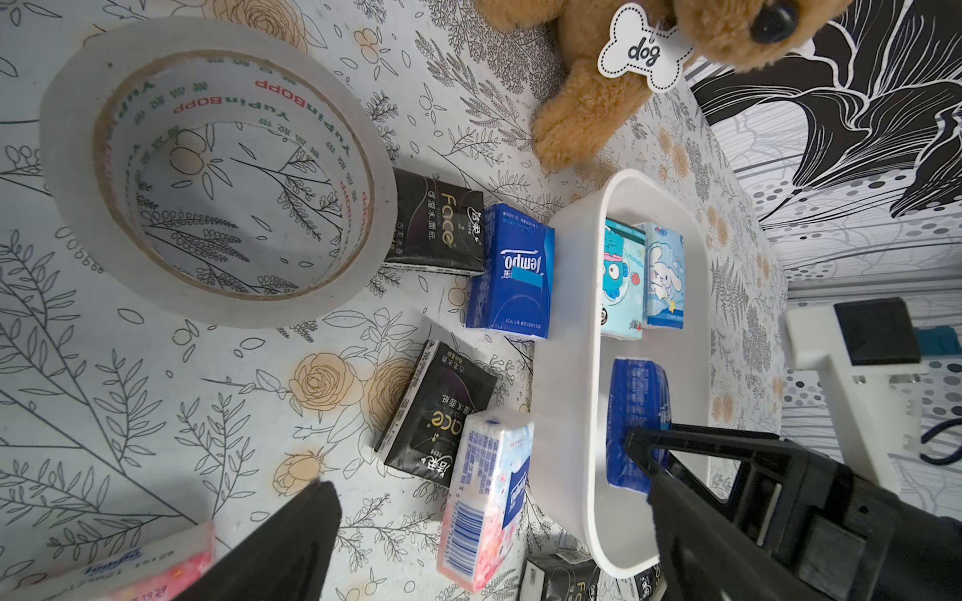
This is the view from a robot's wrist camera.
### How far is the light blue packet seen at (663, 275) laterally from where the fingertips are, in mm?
Right by 132 millimeters

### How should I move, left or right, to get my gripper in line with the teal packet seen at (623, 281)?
Right

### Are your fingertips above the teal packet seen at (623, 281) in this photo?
No

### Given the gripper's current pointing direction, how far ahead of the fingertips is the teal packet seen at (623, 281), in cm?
14.3 centimeters

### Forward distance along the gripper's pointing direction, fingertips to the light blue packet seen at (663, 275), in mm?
173 millimeters

